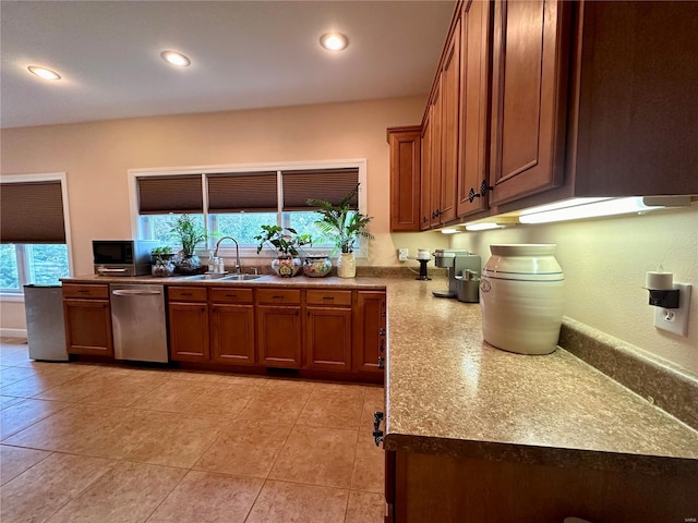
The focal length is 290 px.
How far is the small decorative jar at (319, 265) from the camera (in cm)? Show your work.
Edge pixels: (302, 266), (332, 266)
Physical span ~ 29.1 cm
Apparent span = 332 - 302 = 30 px
Depth = focal length * physical span / apparent span = 290 * 29.1 / 30 = 281.3 cm
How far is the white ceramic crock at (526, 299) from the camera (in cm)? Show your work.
Edge pixels: (522, 243), (522, 354)
Physical span ~ 34.3 cm
Apparent span = 354 - 243 = 111 px
Depth = focal length * physical span / apparent span = 290 * 34.3 / 111 = 89.6 cm
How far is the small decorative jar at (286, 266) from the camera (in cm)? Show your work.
Edge pixels: (271, 268), (301, 266)
Physical span ~ 30.7 cm
Apparent span = sqrt((301 - 271)**2 + (268 - 266)**2) = 30 px
Depth = focal length * physical span / apparent span = 290 * 30.7 / 30 = 296.8 cm
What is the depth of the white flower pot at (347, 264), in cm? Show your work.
Edge pixels: (346, 252), (346, 278)
Physical span ~ 25.2 cm
Apparent span = 278 - 252 = 26 px
Depth = focal length * physical span / apparent span = 290 * 25.2 / 26 = 281.1 cm
